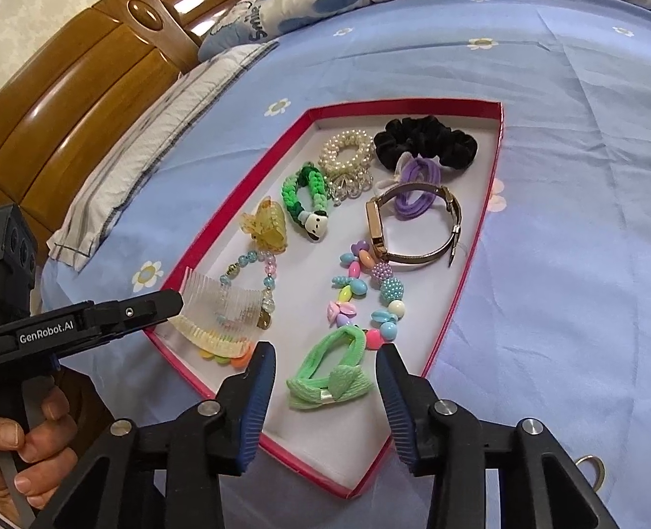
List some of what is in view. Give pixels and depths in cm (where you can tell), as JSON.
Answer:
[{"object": "green hair tie", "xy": [329, 372]}, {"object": "red tray", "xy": [432, 278], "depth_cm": 17.2}, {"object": "wooden headboard", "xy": [82, 95]}]

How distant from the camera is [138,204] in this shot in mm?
479

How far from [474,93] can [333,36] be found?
44.8 centimetres

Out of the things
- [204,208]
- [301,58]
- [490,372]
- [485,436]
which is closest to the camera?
[485,436]

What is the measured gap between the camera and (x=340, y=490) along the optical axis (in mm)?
101

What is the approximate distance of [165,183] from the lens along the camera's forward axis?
1.510 feet

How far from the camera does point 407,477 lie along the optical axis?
116 millimetres

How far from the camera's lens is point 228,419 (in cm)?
7.4

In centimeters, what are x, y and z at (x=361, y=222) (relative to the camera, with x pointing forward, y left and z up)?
(22.2, -2.7, 3.0)

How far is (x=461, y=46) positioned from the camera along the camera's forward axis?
316 mm

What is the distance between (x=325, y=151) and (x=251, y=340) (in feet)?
0.60

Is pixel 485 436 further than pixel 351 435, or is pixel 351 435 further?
pixel 351 435

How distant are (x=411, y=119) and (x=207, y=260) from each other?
22.0 centimetres

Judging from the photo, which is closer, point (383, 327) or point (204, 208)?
point (383, 327)

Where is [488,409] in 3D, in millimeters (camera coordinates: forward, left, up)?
(120, -79, -69)

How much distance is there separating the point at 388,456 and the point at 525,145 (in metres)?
0.24

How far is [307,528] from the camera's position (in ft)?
0.37

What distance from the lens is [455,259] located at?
0.565 ft
